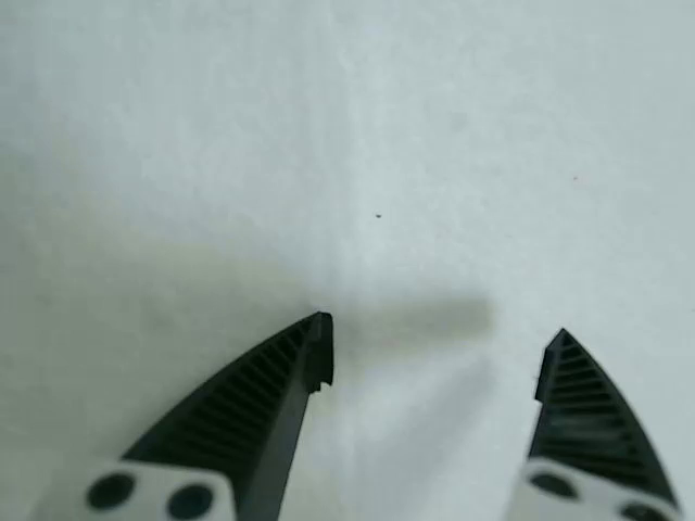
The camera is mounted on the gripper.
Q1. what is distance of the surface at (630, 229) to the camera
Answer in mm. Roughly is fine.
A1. Approx. 143 mm

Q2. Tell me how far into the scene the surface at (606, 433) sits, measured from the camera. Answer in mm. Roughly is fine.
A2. Approx. 87 mm

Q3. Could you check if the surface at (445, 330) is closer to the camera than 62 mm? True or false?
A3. False

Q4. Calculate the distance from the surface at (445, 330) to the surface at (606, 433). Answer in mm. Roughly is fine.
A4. Approx. 52 mm

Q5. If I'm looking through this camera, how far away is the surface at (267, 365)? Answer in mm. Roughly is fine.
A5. Approx. 105 mm

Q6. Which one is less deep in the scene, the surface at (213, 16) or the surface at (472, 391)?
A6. The surface at (213, 16)

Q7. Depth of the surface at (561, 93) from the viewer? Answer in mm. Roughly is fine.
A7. Approx. 134 mm

